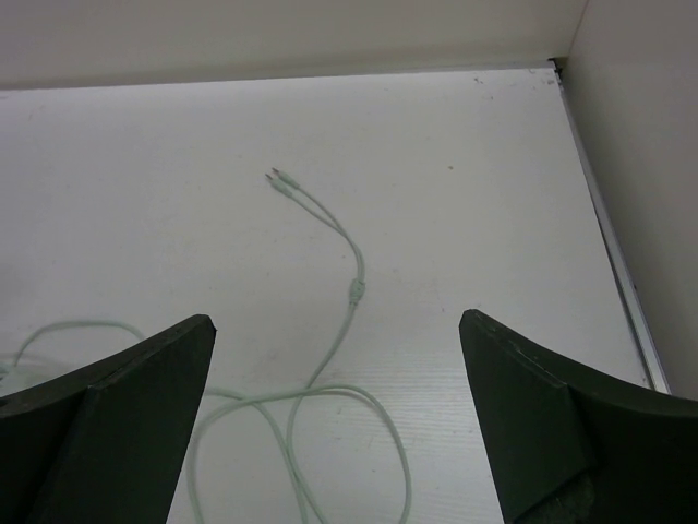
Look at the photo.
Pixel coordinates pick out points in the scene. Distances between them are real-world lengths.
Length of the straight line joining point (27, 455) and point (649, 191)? 53.4 centimetres.
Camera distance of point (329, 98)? 62.4 centimetres.
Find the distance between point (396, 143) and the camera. 56.6 centimetres.
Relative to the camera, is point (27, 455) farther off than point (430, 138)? No.
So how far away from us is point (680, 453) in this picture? 5.1 centimetres.
